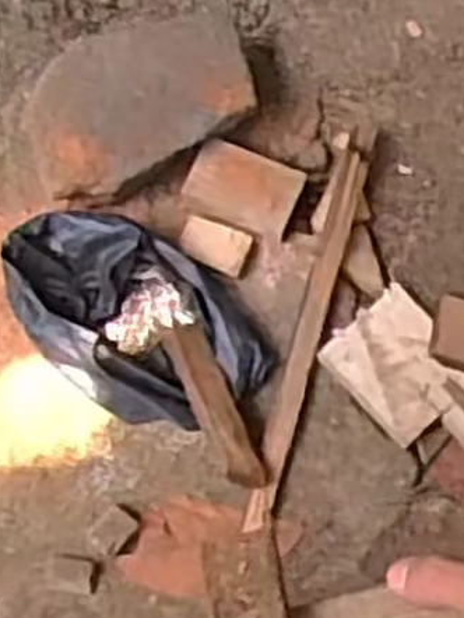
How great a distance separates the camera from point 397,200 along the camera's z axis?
40.35 inches

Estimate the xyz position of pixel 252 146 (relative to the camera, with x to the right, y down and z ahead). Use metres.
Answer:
(0.019, -0.152, 1.044)

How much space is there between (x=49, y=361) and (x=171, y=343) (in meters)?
0.113

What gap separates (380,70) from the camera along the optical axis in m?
1.033

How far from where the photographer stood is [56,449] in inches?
39.68

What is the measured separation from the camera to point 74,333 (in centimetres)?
95.8

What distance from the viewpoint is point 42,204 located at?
1038 mm

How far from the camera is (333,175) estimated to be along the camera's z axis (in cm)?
100.8

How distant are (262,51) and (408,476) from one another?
0.418 meters

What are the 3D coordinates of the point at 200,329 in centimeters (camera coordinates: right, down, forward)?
(-2.6, 1.7, 98.1)

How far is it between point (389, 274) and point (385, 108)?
156 mm

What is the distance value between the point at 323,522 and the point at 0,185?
0.422 m

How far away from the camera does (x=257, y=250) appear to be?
100.9cm

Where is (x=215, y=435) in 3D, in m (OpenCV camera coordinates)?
(-0.013, 0.106, 0.954)

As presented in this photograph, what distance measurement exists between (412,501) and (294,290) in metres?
0.213

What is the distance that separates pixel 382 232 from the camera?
102.3cm

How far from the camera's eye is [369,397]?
967mm

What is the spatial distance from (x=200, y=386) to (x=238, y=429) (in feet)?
0.159
